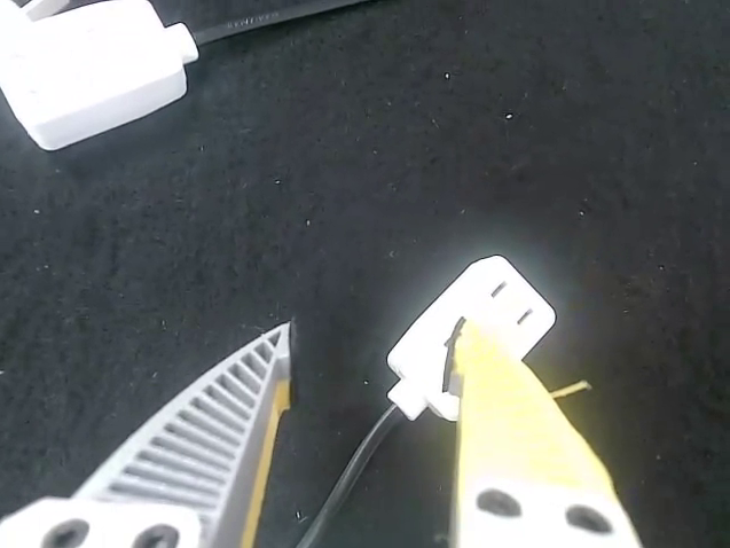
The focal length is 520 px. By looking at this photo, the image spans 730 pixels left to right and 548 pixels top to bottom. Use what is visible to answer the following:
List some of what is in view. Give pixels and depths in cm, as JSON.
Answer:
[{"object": "white plug", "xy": [89, 67], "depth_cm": 15.6}]

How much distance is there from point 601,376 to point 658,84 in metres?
0.127

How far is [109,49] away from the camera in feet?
0.520

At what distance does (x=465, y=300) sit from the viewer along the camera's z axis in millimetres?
164

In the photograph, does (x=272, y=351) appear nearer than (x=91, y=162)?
Yes

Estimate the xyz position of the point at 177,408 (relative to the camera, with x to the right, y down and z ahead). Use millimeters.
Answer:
(-35, 25, 96)

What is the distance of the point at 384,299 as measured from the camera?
18.0cm

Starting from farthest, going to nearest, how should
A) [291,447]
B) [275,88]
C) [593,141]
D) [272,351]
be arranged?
1. [593,141]
2. [275,88]
3. [291,447]
4. [272,351]

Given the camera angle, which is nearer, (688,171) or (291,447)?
(291,447)

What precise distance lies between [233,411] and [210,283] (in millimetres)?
80

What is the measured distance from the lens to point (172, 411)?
3.76 inches

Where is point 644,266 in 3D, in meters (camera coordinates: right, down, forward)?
(0.107, -0.003, 0.204)

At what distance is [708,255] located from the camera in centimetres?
21.1

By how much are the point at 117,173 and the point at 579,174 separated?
169 mm

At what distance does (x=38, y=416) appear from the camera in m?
0.152

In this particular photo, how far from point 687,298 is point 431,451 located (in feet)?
0.383

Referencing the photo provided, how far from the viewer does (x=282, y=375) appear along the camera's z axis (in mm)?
115

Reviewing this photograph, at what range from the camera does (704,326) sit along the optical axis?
204mm
